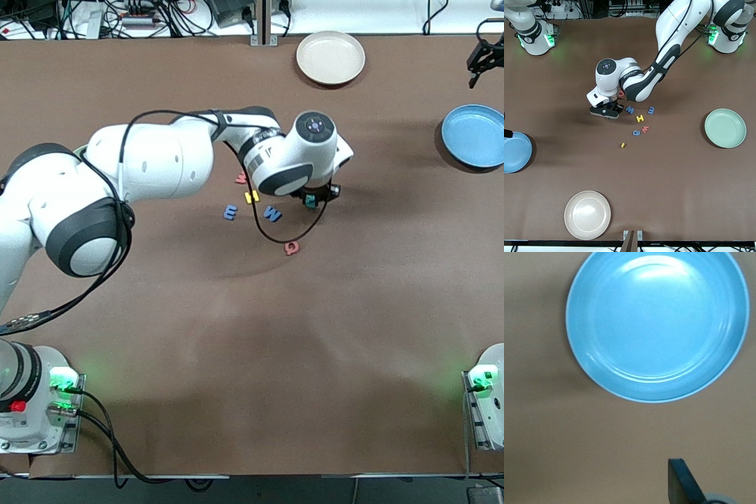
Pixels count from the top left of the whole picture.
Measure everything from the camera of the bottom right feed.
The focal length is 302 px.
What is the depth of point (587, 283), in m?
0.329
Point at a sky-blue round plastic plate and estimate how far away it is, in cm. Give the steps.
Location: (658, 313)
Edge pixels: (565, 313), (749, 313)
Span in the image = 749 - 565 = 184 px
Real span ≈ 19.6 cm
Distance = focal length * real span / span in the image = 302 * 19.6 / 184 = 32.2 cm
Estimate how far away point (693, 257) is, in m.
0.322
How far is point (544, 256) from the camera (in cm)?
33.3
